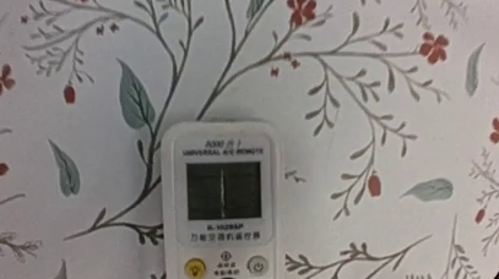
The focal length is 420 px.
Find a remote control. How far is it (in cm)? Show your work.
Location: (220, 165)
Edge pixels: (167, 264), (281, 261)
Apparent span = sqrt((281 - 167)^2 + (264 - 261)^2) = 114 px
Real span ≈ 4.7 cm
Distance = focal length * real span / apparent span = 420 * 4.7 / 114 = 17.3 cm
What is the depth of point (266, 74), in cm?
18.9
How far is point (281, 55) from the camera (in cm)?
19.1
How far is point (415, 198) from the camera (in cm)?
19.3
